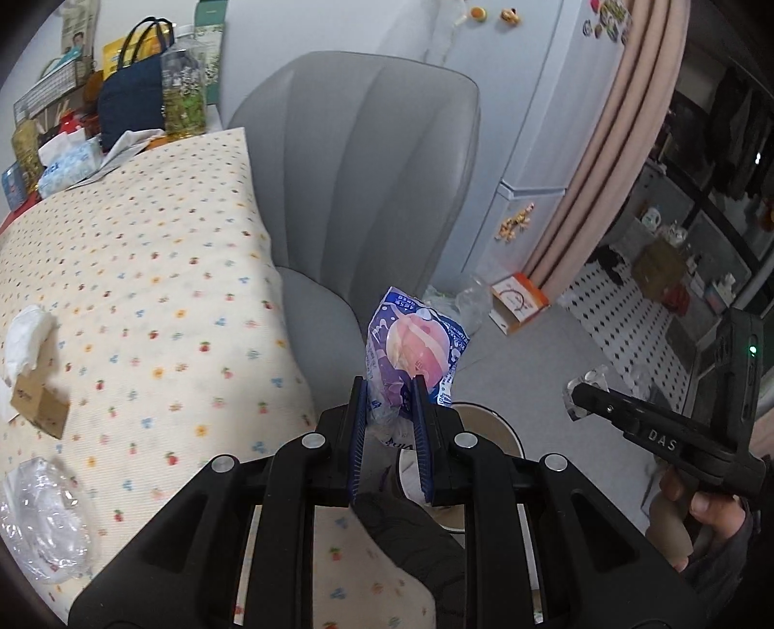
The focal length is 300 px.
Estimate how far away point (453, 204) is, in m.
0.335
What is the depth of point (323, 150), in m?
0.461
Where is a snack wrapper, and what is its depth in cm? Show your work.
Position in the image: (409, 341)
Edge pixels: (387, 444), (426, 306)
Apparent size = sqrt((426 - 387)^2 + (444 - 306)^2) = 143 px
True size ≈ 6.7 cm
Distance = focal length * true size / apparent size = 300 * 6.7 / 143 = 14.1 cm
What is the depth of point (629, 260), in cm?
199.0
